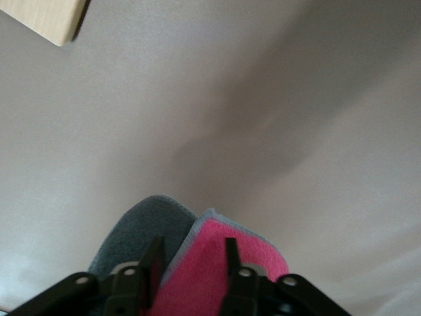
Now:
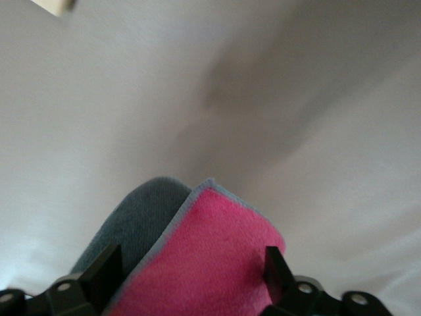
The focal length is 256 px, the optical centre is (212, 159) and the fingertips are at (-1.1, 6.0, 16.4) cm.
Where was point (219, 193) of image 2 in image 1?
[221, 223]
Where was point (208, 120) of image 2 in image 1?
[210, 136]
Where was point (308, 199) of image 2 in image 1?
[301, 219]
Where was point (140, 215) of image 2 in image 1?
[134, 237]
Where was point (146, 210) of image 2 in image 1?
[140, 232]
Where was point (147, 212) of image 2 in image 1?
[140, 234]
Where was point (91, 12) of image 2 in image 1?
[92, 42]
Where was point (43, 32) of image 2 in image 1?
[46, 61]
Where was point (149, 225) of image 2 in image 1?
[142, 248]
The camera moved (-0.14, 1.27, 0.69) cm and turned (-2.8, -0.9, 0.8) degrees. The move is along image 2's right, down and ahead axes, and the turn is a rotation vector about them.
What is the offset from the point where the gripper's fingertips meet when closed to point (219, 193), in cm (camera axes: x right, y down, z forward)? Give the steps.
Same point in image 1: (221, 223)
Lens distortion: small
Corrected for the turn = (221, 223) rotated by (2.8, 0.9, -0.8) degrees = (226, 210)
Parallax in y = 210 - 193 = 17 px
Pixels from centre = 210 - 159 = 51 px
Depth = (focal length * move down - pixels from centre * move ahead) / parallax = (256 * 1.27 - 51 * 0.69) / 17 = (325.12 - 35.19) / 17 = 289.93 / 17 = 17.1 cm
Right of the camera = (x - centre x) * depth / focal length = (219 - 212) * 17.1 / 256 = 0.5 cm
Down from the camera = (y - centre y) * depth / focal length = (193 - 159) * 17.1 / 256 = 2.3 cm
Offset = (right, down, depth) - fingertips = (0.5, 2.3, 17.1) - (-1.1, 6.0, 16.4) = (1.6, -3.7, 0.7) cm
Would the fingertips close on that exact spot? no
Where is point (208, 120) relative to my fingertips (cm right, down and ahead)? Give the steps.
Same point in image 1: (210, 136)
Lens distortion: small
Corrected for the turn = (210, 136) rotated by (2.8, 0.9, -0.8) degrees = (214, 123)
Parallax in x = 214 - 208 = 6 px, too small to triangulate
Depth: about 28.9 cm
Right of the camera = (x - centre x) * depth / focal length = (208 - 212) * 28.9 / 256 = -0.5 cm
Down from the camera = (y - centre y) * depth / focal length = (120 - 159) * 28.9 / 256 = -4.4 cm
Offset = (right, down, depth) - fingertips = (-0.5, -4.4, 28.9) - (-1.1, 6.0, 16.4) = (0.6, -10.4, 12.5) cm
Would the fingertips close on that exact spot? no
